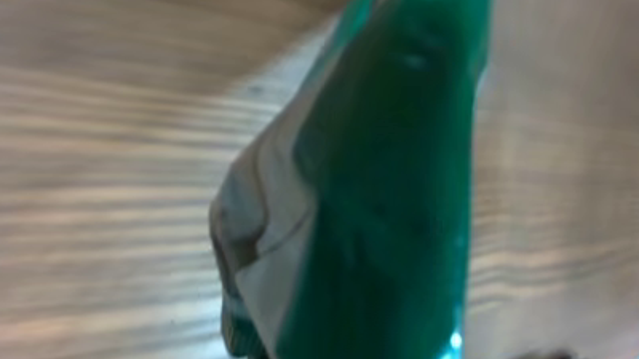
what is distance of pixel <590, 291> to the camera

Somewhere near 0.512 m.

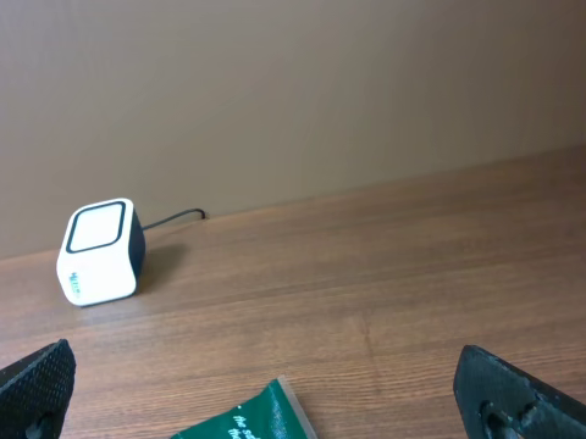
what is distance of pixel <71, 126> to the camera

Somewhere near 0.548 m.

